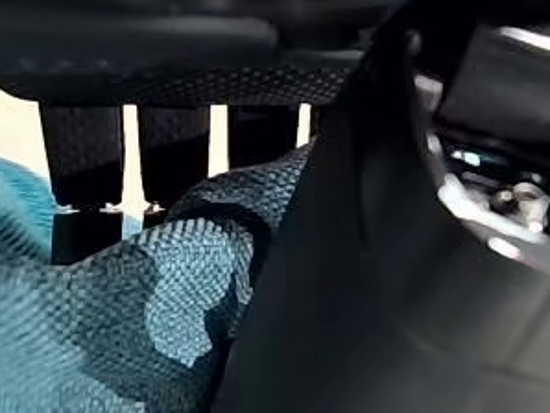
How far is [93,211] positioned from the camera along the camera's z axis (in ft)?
0.373

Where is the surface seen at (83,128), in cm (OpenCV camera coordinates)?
(-3.9, -1.6, 11.0)

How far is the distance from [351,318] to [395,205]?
0.017 metres

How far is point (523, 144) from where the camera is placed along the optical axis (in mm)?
67

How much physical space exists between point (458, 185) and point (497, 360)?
0.020 meters

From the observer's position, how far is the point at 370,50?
7.0 centimetres

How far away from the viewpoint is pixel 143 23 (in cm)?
6.1

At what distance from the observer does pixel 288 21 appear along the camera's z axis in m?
0.063

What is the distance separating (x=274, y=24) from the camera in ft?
0.207

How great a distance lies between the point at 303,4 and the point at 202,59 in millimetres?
17

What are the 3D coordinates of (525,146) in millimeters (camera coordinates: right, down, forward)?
(29, -7, 67)

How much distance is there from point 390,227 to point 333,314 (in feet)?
0.053

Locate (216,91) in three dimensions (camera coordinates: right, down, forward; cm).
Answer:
(-0.9, -1.8, 8.5)

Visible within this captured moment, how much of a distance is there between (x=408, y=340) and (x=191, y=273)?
1.48 inches

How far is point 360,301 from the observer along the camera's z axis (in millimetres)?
69

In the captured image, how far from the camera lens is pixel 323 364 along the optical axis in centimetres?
7.6

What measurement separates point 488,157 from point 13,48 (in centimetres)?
5.8

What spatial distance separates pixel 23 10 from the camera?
6.0 centimetres
